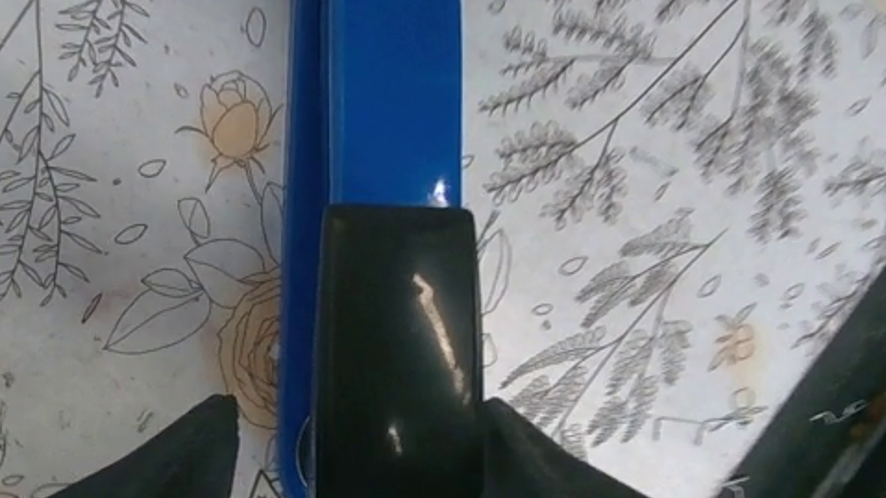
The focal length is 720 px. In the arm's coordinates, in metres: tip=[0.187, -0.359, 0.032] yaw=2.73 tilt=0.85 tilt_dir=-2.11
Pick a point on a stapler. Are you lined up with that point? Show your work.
Stapler: at (380, 321)
Spot straight below the gripper: (352, 411)
Error right in the image ≈ 0.000 m
Error up in the image ≈ 0.020 m
Image right, in the arm's axes = (cos(yaw), sin(yaw)) = (cos(2.73), sin(2.73)) = (-0.916, 0.400)
Image up, in the arm's axes = (-sin(yaw), cos(yaw)) = (-0.400, -0.916)
Move = error right × image right + error up × image up = 0.000 × (-0.916, 0.400) + 0.020 × (-0.400, -0.916) = (-0.008, -0.018) m
New position = tip + move = (0.187, -0.359) + (-0.008, -0.018) = (0.179, -0.377) m
Distance to move = √((-0.008)² + (-0.018)²) = 0.01970 m
Lined up (within 0.02 m)? 0.01970 < 0.02, so yes
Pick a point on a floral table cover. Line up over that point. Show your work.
Floral table cover: at (30, 71)
Spot straight below the gripper: (352, 411)
Error right in the image ≈ -0.069 m
Error up in the image ≈ 0.073 m
Image right, in the arm's axes = (cos(yaw), sin(yaw)) = (cos(2.73), sin(2.73)) = (-0.916, 0.400)
Image up, in the arm's axes = (-sin(yaw), cos(yaw)) = (-0.400, -0.916)
Move = error right × image right + error up × image up = -0.069 × (-0.916, 0.400) + 0.073 × (-0.400, -0.916) = (0.034, -0.094) m
New position = tip + move = (0.187, -0.359) + (0.034, -0.094) = (0.221, -0.453) m
Distance to move = √(0.034² + (-0.094)²) = 0.100 m
Lined up already (within 0.02 m)? 0.100 ≥ 0.02, so no
